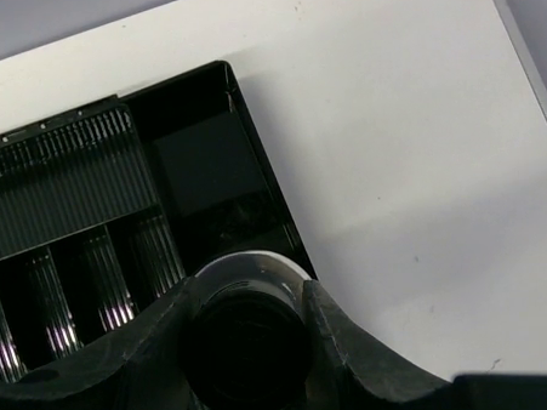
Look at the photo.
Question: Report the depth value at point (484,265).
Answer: About 37.5 cm from the camera.

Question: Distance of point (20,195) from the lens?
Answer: 35.8 cm.

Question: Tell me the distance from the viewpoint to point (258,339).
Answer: That's 11.4 cm.

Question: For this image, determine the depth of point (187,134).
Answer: Roughly 38.0 cm.

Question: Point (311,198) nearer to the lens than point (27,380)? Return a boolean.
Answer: false

